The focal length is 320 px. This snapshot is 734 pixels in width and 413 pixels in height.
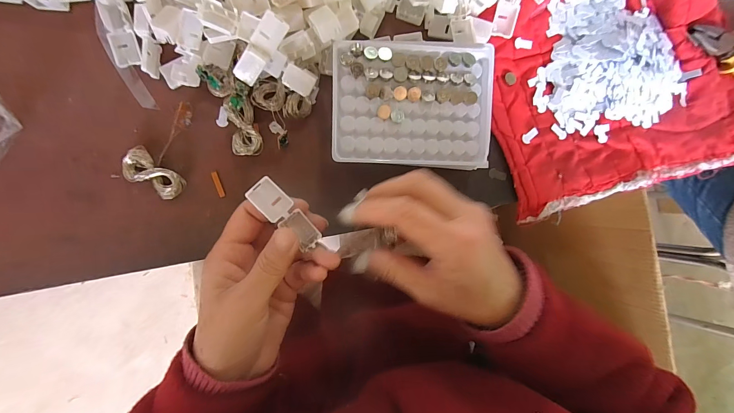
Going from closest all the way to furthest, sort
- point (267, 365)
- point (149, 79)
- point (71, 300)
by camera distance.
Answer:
point (267, 365) < point (149, 79) < point (71, 300)

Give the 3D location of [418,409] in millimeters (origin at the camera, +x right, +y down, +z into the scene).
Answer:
(33, 131, 207)

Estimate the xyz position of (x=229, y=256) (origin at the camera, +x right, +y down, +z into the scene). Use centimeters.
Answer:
(-9.2, 3.3, 21.6)

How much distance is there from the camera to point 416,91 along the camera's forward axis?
0.849ft

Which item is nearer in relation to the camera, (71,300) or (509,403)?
(509,403)

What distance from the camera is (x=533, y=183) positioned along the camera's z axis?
1.001ft

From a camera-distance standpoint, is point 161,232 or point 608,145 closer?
point 161,232

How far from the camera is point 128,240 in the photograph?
0.870ft

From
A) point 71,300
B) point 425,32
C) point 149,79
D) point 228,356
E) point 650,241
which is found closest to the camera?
point 228,356

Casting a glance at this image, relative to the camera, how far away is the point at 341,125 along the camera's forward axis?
0.26 meters

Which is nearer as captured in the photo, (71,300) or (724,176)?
(724,176)

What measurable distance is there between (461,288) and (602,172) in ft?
0.71

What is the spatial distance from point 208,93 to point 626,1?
0.41m

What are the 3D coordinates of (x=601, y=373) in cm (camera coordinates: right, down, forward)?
(16.8, 12.0, 23.0)

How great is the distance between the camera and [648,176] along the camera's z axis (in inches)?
12.33

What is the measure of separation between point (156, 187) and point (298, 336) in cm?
22.5

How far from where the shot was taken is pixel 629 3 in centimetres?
31.8

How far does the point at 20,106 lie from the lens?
0.800 feet

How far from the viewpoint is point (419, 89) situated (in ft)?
0.85

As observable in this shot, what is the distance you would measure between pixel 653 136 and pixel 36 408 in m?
1.50

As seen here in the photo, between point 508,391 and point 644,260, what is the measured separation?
556 mm

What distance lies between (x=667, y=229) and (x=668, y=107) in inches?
45.34

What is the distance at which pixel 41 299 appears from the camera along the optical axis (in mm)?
914
